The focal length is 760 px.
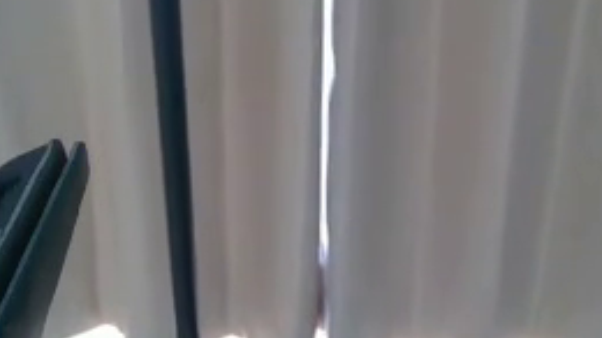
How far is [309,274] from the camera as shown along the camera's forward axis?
98.3 centimetres

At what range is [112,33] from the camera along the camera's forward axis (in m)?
0.87

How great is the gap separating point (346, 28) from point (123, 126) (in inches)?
11.76

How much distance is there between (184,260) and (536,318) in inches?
21.53

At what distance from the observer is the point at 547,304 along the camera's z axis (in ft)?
3.21

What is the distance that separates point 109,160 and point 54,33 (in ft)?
0.56

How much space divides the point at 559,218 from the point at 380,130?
247 mm

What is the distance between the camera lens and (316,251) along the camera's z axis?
0.97 m

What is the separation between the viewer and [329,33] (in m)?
0.84

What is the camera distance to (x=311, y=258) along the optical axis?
97.3 cm

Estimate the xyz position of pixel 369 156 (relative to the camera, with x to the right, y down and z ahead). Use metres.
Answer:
(0.083, -0.016, 0.899)

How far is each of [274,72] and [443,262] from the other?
32.5 cm

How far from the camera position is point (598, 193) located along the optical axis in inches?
35.04

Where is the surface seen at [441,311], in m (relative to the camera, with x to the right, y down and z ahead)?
(0.188, 0.189, 0.997)

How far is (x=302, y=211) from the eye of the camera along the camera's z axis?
0.94 m

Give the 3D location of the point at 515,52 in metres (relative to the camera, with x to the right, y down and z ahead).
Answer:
(0.232, -0.126, 0.811)

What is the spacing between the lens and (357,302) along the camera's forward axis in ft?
3.26

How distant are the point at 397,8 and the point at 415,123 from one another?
140mm
